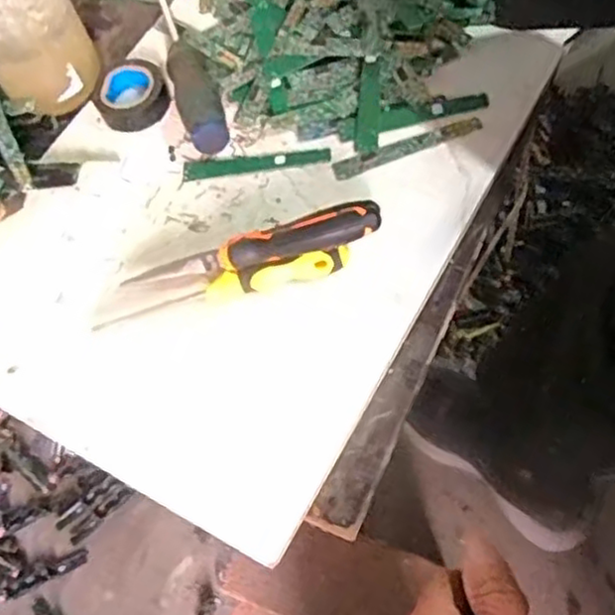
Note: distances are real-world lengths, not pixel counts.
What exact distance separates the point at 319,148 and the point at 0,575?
633 millimetres

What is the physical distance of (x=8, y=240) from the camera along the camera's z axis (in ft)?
1.52

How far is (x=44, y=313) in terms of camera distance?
1.431ft

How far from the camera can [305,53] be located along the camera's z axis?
1.576 feet

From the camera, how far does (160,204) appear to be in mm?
464

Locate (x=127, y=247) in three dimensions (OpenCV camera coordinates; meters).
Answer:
(-0.114, -0.038, 0.450)

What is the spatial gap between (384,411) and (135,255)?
7.35 inches

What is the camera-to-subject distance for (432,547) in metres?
0.74

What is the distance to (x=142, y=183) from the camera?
47.5 centimetres

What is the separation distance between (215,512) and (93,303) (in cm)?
15.5

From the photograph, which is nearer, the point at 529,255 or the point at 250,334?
the point at 250,334

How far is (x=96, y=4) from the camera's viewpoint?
22.90 inches

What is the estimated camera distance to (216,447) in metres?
0.38

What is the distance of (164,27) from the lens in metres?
0.54

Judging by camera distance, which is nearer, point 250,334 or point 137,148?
point 250,334

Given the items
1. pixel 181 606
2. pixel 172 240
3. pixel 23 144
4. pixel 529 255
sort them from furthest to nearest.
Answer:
pixel 529 255 → pixel 181 606 → pixel 23 144 → pixel 172 240

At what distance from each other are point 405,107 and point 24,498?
0.66m

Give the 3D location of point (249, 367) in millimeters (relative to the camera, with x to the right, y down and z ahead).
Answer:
(-33, 35, 402)

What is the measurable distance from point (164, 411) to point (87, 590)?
0.50 m

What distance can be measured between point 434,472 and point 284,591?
0.22 meters

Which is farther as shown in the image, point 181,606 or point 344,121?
point 181,606

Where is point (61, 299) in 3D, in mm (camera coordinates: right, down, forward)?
(-154, -5, 440)

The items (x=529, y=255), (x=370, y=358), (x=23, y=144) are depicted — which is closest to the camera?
(x=370, y=358)
